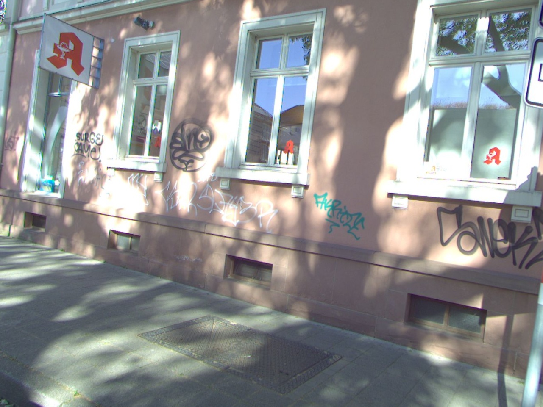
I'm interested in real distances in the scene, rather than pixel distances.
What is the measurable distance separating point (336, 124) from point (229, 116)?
5.46 ft

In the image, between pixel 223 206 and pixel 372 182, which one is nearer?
pixel 372 182

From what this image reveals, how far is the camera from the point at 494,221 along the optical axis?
384cm

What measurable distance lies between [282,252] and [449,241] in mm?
1996

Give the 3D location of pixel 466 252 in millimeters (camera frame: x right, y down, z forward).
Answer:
(1927, 462, 3968)

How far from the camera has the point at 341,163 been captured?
4860 mm

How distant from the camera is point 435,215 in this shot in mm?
4190

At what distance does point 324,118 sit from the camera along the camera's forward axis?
5064 mm

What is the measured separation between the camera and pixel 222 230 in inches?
225

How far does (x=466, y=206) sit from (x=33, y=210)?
7928mm

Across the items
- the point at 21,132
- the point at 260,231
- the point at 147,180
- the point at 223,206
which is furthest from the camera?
the point at 21,132

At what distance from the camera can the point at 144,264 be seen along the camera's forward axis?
6.52m

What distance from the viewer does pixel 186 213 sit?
6247mm

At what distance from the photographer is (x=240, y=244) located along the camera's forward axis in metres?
5.55

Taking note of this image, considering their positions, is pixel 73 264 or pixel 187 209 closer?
pixel 187 209

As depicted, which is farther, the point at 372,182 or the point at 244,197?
the point at 244,197

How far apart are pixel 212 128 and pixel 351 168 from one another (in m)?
2.26

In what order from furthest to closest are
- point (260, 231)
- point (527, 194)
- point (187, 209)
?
point (187, 209) → point (260, 231) → point (527, 194)

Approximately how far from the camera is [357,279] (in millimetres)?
4580

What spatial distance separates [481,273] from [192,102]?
15.0ft

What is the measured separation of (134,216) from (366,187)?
12.6ft

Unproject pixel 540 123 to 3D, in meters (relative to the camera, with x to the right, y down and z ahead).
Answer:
(2.53, -0.73, 3.76)

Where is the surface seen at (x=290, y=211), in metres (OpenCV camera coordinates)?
(0.24, 0.09, 5.23)
